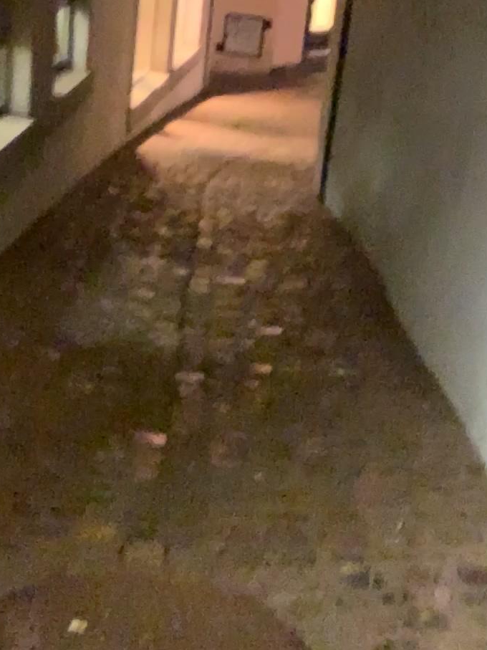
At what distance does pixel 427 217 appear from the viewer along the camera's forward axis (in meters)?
4.16

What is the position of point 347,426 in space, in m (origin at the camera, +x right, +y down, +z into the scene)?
(0.31, 0.30, 3.46)

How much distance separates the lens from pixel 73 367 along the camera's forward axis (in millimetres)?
3694

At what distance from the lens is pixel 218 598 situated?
2525mm

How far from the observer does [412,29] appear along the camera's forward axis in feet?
15.3

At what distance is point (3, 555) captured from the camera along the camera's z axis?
2580 mm

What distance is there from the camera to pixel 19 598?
2.44m

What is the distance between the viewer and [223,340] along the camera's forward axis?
4.12 metres

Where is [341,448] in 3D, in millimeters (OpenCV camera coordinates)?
(282, 351, 3311)

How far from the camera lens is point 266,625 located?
8.00 ft

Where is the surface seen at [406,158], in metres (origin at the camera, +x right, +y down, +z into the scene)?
(0.66, -0.68, 4.62)

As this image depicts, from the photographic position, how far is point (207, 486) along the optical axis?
3023 millimetres
